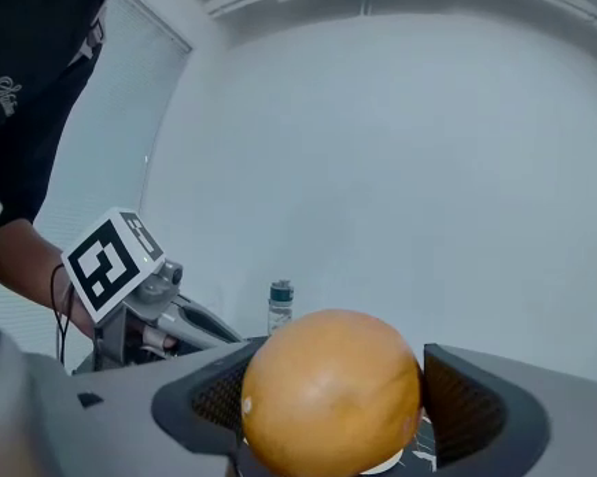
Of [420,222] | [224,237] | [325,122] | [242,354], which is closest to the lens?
[242,354]

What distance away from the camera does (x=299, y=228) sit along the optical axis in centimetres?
97.1

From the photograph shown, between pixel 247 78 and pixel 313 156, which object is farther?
pixel 247 78

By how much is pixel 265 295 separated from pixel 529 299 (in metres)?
1.24

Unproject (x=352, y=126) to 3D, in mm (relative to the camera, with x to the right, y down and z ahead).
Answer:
(240, -545, 906)

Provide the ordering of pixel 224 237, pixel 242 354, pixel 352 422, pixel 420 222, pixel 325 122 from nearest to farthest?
pixel 352 422 < pixel 242 354 < pixel 420 222 < pixel 325 122 < pixel 224 237

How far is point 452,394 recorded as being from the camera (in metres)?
0.06

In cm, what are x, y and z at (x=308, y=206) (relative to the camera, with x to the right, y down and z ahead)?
(4.3, -15.1, 96.3)

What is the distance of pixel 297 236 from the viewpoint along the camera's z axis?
97.3 cm

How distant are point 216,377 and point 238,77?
1.70m

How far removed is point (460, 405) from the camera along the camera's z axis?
52 millimetres

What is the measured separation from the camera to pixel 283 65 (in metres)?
1.12

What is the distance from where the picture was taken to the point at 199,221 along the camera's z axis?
47.73 inches

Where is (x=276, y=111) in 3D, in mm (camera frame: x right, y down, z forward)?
(-147, -713, 1087)

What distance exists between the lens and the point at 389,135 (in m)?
0.83

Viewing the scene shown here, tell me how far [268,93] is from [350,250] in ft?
3.44

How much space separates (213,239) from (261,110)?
2.587 feet

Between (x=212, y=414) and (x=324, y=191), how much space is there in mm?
931

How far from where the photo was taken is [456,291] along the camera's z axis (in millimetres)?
671

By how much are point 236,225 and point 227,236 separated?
8.5 cm

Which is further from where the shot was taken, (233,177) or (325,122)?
(233,177)

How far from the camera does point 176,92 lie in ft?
3.87

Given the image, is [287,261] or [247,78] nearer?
[287,261]
